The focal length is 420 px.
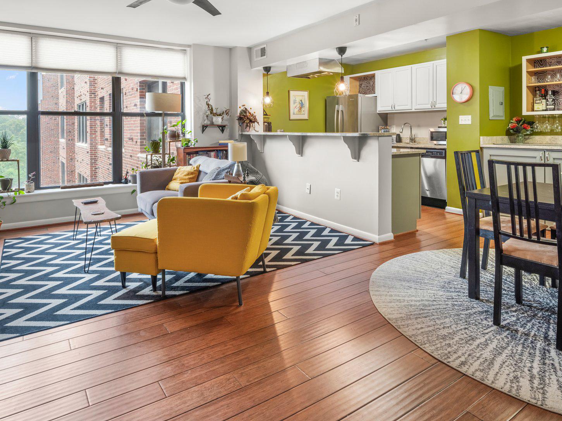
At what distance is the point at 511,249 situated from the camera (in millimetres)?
2535

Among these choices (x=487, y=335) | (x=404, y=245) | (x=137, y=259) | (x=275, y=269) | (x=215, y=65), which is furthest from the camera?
(x=215, y=65)

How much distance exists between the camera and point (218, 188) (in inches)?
149

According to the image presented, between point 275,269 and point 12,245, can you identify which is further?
point 12,245

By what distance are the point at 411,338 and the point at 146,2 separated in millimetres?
3589

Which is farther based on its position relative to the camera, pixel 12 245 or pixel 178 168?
pixel 178 168

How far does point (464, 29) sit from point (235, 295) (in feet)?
12.8

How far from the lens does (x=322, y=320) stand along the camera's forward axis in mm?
2653

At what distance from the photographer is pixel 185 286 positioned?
3.24m

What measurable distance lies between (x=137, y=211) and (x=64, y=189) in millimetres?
1040

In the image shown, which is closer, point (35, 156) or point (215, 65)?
point (35, 156)

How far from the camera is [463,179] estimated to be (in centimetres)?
330

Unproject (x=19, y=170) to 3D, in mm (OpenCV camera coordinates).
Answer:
(-3437, -532, 5464)

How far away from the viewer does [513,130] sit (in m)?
5.82

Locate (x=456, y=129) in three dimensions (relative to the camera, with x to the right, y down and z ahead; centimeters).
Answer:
(243, -114, 585)

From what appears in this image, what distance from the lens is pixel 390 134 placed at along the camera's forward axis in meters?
4.40

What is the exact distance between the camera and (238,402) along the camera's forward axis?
6.15ft

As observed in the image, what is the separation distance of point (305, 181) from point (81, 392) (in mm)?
3962

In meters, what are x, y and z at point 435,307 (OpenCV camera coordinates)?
(1.01, 0.63, 2.81)

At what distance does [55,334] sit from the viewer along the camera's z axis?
2501 mm

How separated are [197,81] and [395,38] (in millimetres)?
3159

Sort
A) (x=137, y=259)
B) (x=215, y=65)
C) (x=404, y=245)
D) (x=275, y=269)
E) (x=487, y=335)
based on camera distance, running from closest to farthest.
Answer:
(x=487, y=335), (x=137, y=259), (x=275, y=269), (x=404, y=245), (x=215, y=65)

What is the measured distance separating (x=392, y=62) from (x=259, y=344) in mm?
6493
